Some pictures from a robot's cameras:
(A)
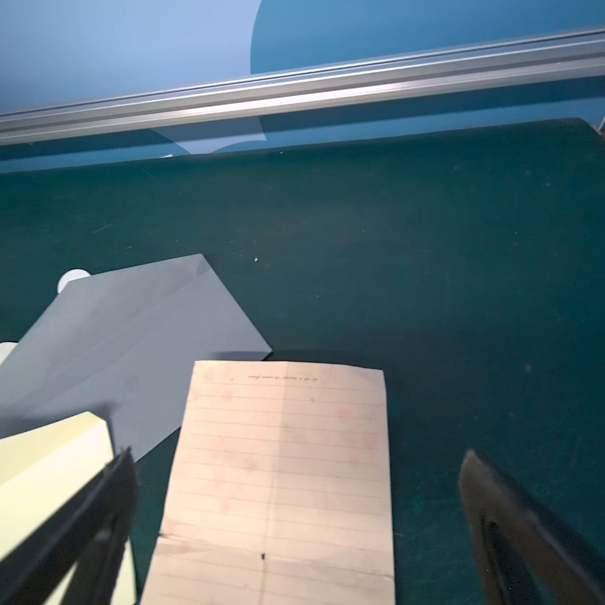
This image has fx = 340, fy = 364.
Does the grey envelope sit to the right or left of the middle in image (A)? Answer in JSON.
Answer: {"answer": "left"}
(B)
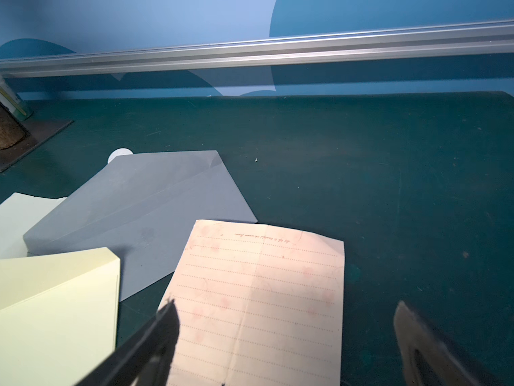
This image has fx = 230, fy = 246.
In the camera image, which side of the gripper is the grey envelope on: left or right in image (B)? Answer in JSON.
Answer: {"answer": "left"}
